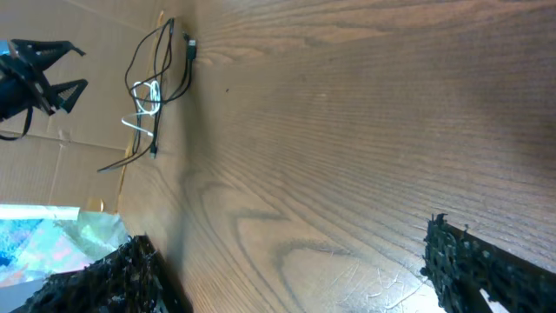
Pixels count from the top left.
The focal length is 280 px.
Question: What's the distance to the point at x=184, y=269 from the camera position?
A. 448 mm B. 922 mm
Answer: A

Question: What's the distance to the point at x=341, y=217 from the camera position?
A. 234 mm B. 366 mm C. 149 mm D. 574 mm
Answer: A

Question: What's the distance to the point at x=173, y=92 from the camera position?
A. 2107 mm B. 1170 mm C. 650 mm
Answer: C

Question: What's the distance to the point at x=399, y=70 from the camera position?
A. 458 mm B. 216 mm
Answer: B

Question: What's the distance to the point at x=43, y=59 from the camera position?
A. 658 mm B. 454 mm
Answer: B

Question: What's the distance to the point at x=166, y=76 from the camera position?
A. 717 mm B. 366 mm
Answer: A

